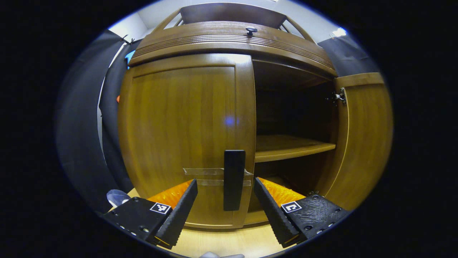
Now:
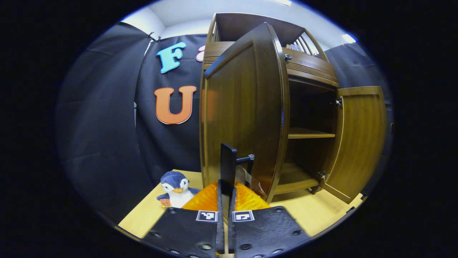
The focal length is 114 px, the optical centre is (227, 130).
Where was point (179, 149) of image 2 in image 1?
hidden
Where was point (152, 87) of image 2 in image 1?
[115, 93]
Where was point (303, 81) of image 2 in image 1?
[281, 61]
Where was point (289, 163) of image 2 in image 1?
[271, 178]
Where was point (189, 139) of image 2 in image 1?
hidden
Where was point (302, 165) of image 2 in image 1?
[288, 182]
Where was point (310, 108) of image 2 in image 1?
[296, 107]
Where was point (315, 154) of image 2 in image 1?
[304, 170]
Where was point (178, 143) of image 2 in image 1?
hidden
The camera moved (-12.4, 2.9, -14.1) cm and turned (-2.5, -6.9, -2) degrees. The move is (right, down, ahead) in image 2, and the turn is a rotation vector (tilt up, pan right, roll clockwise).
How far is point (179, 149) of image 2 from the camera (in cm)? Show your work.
Match in image 1: hidden, so can't triangulate
Depth ≈ 74.3 cm
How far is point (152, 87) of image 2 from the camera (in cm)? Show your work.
Match in image 1: (115, 93)
Lens distortion: too large to triangulate
Depth ≈ 63.9 cm
